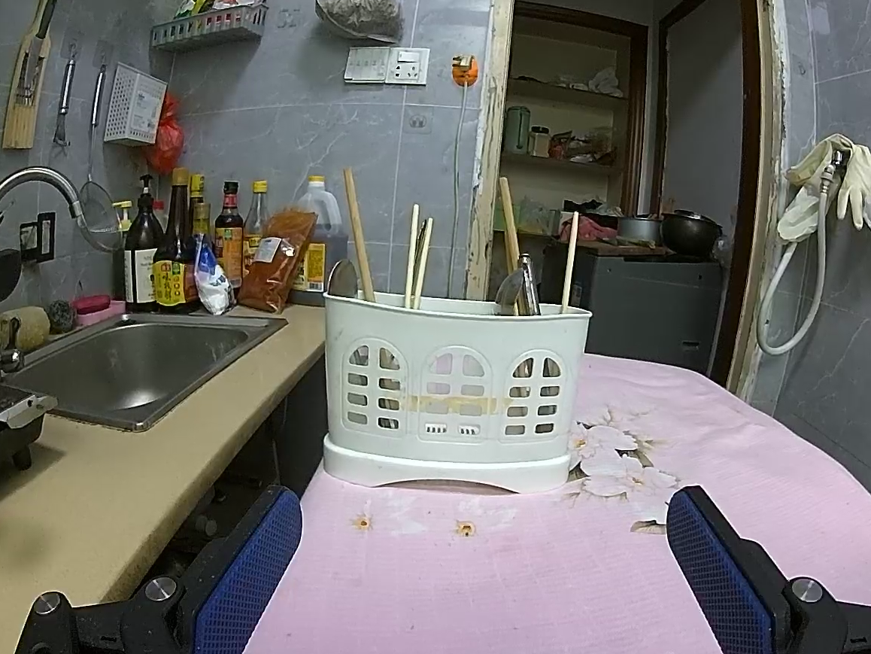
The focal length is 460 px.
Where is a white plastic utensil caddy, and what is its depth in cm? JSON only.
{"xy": [449, 387], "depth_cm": 29.5}
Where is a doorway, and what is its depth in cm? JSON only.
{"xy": [558, 24], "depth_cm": 183.0}
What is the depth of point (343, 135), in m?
0.837
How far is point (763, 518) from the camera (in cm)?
29.2
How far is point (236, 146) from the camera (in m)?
0.821
